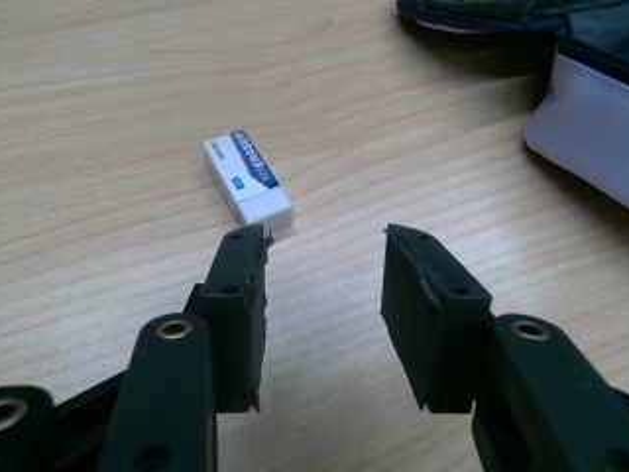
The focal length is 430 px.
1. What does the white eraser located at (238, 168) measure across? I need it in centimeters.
1.8
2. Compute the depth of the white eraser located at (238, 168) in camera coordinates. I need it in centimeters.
15.4
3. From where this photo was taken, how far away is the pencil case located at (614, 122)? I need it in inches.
5.4
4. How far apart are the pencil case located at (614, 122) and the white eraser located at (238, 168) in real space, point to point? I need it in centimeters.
12.5
